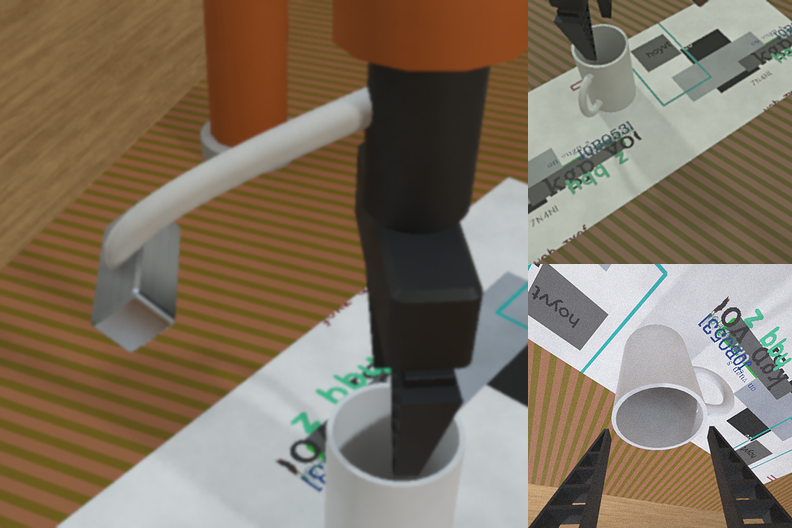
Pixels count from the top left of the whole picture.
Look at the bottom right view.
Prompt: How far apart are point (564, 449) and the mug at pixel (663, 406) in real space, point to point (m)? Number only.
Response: 0.207

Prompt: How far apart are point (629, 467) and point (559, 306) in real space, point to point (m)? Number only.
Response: 0.278

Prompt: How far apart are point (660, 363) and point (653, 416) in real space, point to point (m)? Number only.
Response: 0.067

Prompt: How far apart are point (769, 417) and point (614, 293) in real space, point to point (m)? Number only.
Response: 0.263

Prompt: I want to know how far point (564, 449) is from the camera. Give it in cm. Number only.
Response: 32.0

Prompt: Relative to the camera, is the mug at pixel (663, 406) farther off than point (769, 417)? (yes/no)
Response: No

